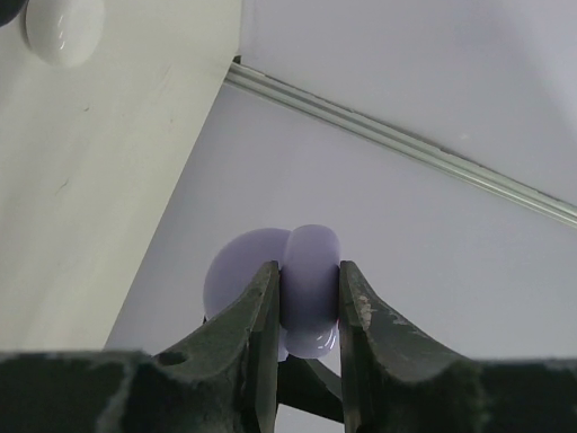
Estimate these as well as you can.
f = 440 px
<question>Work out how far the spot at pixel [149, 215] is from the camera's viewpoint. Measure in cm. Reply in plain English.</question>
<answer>In this image, the depth of the spot at pixel [149, 215] is roughly 61.8cm.</answer>
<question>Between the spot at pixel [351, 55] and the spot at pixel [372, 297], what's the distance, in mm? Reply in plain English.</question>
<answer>The direct distance between the spot at pixel [351, 55] and the spot at pixel [372, 297] works out to 655mm.</answer>
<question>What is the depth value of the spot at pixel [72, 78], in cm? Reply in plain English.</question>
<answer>The distance from the camera to the spot at pixel [72, 78] is 28.0cm.</answer>
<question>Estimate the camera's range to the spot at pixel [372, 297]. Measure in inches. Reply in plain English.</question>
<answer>Relative to the camera, the spot at pixel [372, 297] sits at a depth of 4.3in.</answer>
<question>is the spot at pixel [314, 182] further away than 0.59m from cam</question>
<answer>yep</answer>
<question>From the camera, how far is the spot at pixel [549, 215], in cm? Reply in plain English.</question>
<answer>From the viewpoint of this photo, the spot at pixel [549, 215] is 87.3cm away.</answer>
